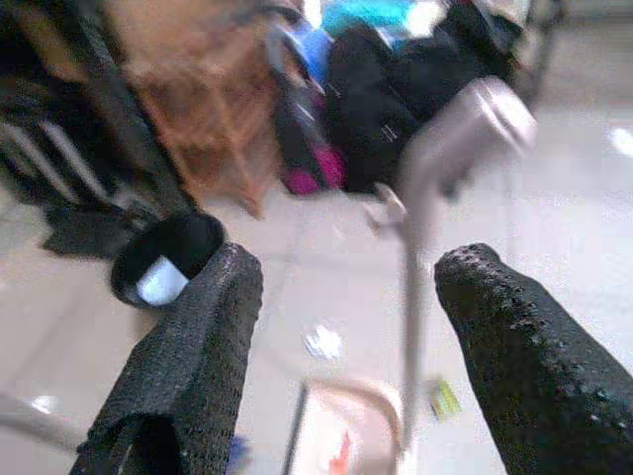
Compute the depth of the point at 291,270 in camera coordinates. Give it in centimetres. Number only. 98.7
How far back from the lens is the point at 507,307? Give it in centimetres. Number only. 7.4
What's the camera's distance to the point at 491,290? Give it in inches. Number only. 3.2
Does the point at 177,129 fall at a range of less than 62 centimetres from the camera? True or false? False
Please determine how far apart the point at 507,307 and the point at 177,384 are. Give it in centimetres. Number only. 5.9
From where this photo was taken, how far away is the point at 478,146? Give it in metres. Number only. 0.168
